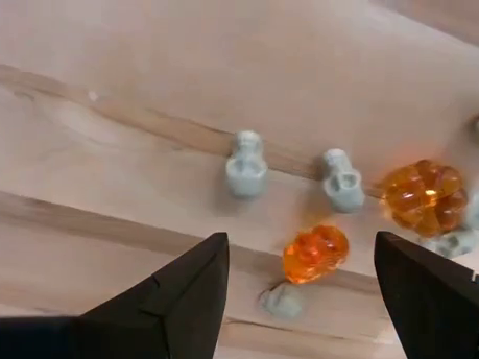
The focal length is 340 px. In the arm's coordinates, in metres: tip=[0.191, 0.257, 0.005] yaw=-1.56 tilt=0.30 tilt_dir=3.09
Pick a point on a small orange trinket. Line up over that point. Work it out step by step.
Small orange trinket: pixel (315, 254)
Where the gripper would land: (307, 244)
Gap right in the image ≈ 0.003 m
Gap up in the image ≈ -0.001 m
Image right, in the arm's axes = (cos(yaw), sin(yaw)) = (cos(-1.56), sin(-1.56)) = (0.011, -1.000)
Image up, in the arm's axes = (-sin(yaw), cos(yaw)) = (1.000, 0.011)
Move = gap right * image right + gap up * image up = 0.003 * (0.011, -1.000) + (-0.001) * (1.000, 0.011) = (-0.001, -0.003) m
Target = tip + move = (0.191, 0.257) + (-0.001, -0.003) = (0.190, 0.254) m
Length of the move = sqrt((-0.001)^2 + (-0.003)^2) = 0.003 m
Already lined up (within 0.02 m)? 0.003 < 0.02, so yes
